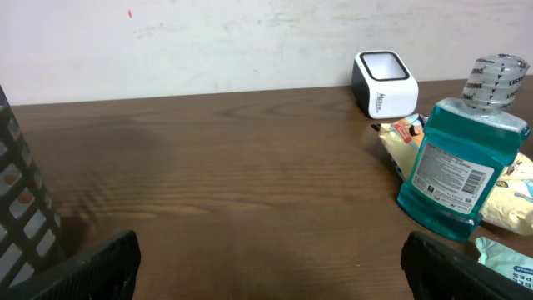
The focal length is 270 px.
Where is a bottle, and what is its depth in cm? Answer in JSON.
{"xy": [475, 137], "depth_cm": 22.1}
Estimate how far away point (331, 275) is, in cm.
24.8
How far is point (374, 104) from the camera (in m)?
0.47
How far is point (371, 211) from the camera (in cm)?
30.9
